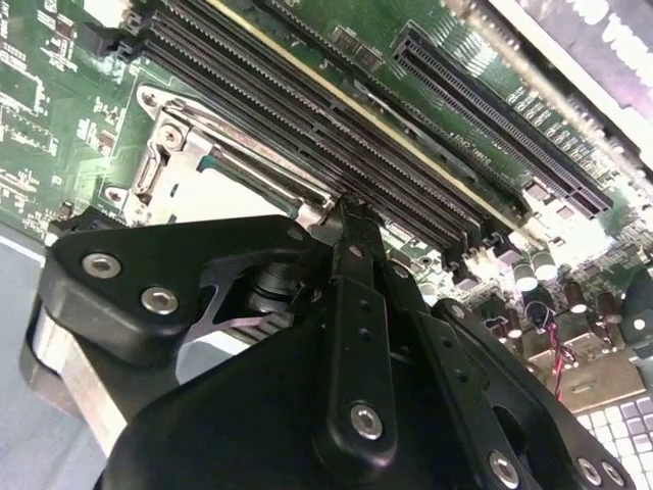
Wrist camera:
Kindly provide the distance between the spot at pixel [38, 63] and the spot at pixel [481, 434].
A: 177 millimetres
B: 307 millimetres
C: 532 millimetres
D: 102 millimetres
A
From where this photo was taken, how far away is the spot at pixel [428, 114]?
A: 133 millimetres
B: 90 millimetres
C: 61 millimetres
D: 196 millimetres
A
camera to the spot at pixel [37, 472] distance pls
A: 290 millimetres
B: 163 millimetres
B
